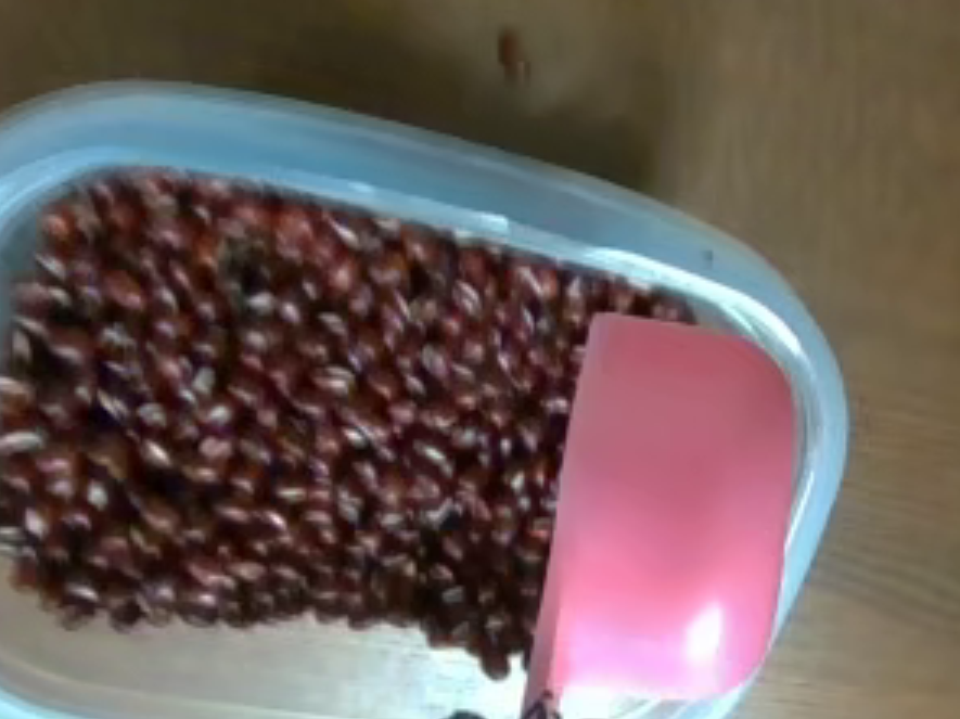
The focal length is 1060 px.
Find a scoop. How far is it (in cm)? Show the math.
Location: (675, 486)
Edge pixels: (644, 693), (702, 330)
Size in the image = sqrt((702 - 644)**2 + (693 - 330)**2) = 368 px
True size ~ 4.3 cm
Distance = focal length * true size / size in the image = 1060 * 4.3 / 368 = 12.4 cm
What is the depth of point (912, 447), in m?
0.29
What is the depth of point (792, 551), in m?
0.20
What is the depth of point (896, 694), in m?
0.32
